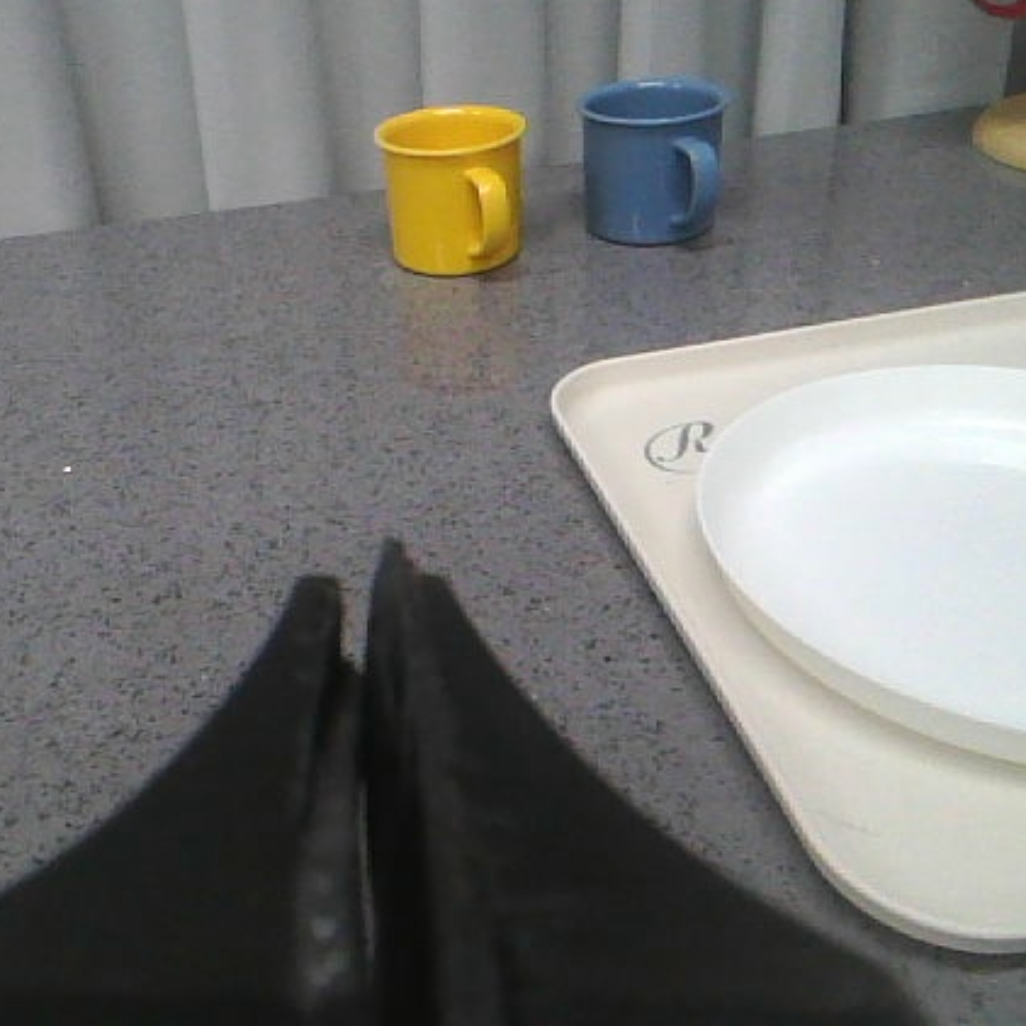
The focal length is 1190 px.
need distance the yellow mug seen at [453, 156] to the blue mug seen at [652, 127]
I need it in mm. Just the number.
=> 101
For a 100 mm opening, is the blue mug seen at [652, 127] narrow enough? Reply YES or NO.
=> YES
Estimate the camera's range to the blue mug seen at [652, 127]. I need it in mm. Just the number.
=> 584
